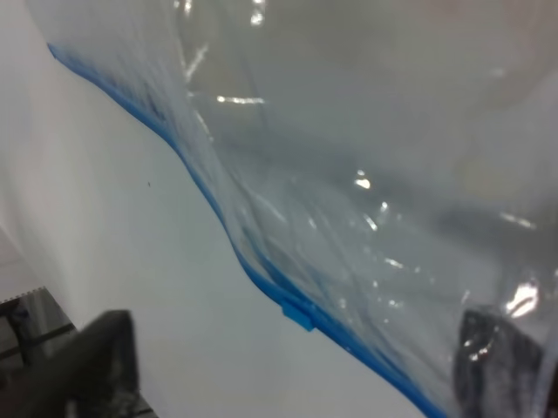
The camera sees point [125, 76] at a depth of 24.3 centimeters.
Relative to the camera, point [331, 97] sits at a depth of 15.3 centimeters.
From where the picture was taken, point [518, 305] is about 13.0 centimeters away.
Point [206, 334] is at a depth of 26.8 centimeters.
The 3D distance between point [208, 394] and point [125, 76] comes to 17.0 centimeters.
